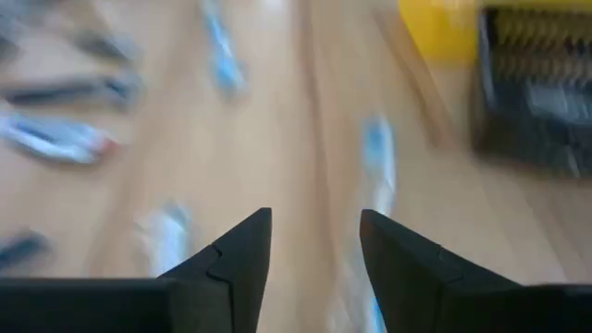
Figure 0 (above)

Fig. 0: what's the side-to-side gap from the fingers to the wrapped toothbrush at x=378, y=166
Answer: Right by 4.4cm.
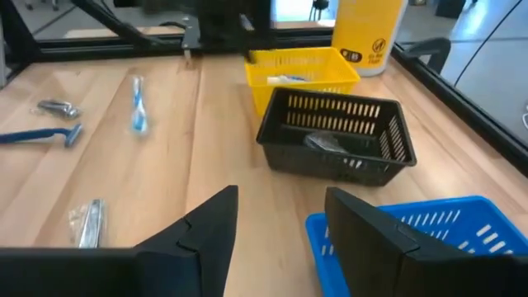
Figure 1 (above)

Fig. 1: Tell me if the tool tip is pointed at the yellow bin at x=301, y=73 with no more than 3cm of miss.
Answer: Nope.
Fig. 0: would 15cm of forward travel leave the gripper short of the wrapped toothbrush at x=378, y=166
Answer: Nope.
